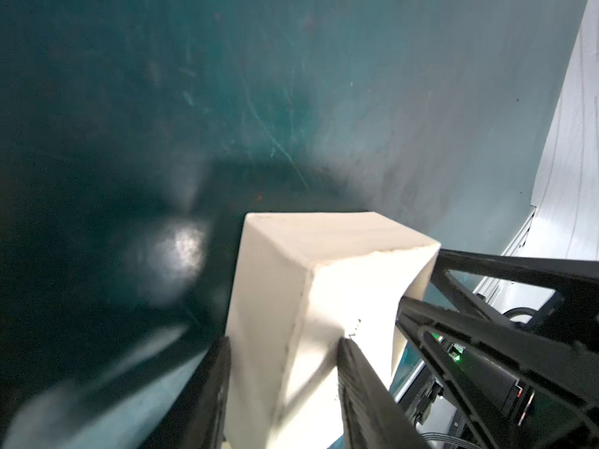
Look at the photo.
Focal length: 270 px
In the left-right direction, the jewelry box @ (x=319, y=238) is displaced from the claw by 1.1cm right.
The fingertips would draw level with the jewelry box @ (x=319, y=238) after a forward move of 1.0cm.
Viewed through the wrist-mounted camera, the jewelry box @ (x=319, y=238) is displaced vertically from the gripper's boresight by 4.0cm up.
